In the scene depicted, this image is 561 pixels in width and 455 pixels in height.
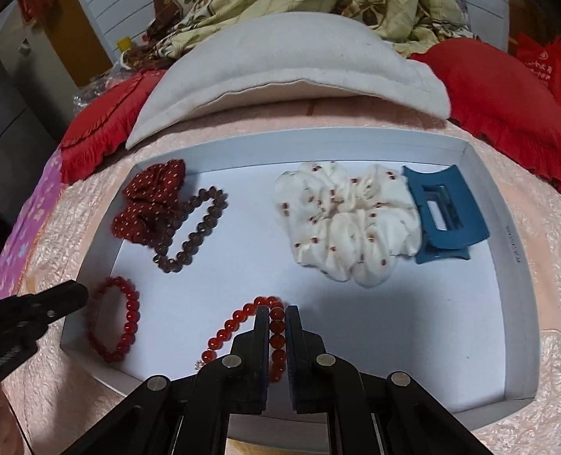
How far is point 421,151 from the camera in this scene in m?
0.178

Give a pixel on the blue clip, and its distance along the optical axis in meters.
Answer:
(445, 213), 0.135 meters

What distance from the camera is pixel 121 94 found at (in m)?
0.310

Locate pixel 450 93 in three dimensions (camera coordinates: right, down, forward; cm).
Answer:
(22.4, -18.5, 22.4)

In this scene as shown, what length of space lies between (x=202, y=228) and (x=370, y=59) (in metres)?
0.231

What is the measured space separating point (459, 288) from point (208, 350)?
0.168m

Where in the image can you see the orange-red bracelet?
(230,328)

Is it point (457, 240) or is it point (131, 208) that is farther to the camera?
point (131, 208)

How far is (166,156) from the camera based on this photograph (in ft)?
0.724

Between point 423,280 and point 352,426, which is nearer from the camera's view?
point 352,426

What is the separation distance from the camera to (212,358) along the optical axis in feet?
0.419

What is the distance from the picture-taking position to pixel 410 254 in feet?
0.419

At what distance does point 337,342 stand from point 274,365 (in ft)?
0.125

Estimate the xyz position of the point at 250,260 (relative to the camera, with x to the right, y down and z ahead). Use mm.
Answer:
(-20, 23, 163)

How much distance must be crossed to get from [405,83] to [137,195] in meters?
0.281

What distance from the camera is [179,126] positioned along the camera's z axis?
31.0cm

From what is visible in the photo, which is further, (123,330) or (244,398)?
(123,330)

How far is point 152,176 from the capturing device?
212 millimetres

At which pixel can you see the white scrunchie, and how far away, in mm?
(347,225), 133 mm

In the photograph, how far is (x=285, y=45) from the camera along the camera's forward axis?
209 mm

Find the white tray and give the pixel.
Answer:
(520,272)

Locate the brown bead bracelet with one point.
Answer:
(191, 229)

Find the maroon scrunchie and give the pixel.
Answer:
(148,205)
